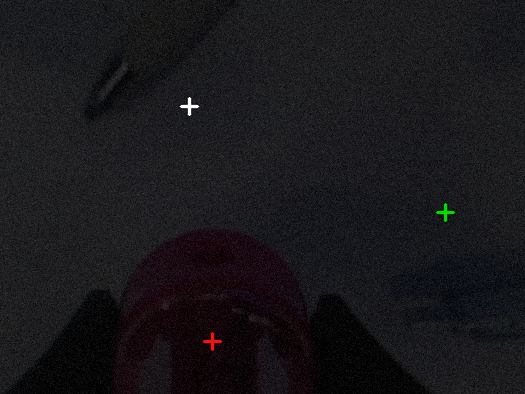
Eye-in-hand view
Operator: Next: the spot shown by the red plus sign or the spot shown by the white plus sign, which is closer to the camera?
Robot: spot shown by the red plus sign
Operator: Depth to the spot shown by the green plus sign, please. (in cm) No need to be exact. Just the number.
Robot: 16
